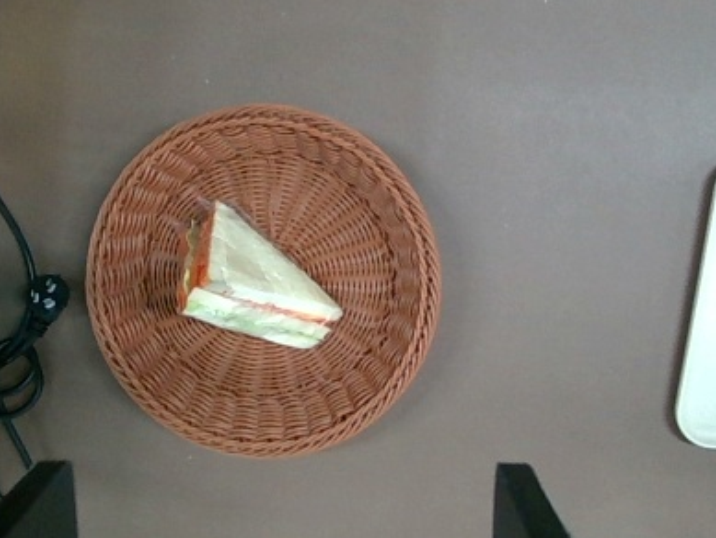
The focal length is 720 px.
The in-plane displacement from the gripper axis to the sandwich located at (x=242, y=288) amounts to 0.060 m to the left and 0.041 m down.
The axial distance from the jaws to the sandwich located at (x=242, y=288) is 0.360 m.
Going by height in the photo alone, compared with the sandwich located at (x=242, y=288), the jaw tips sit lower.
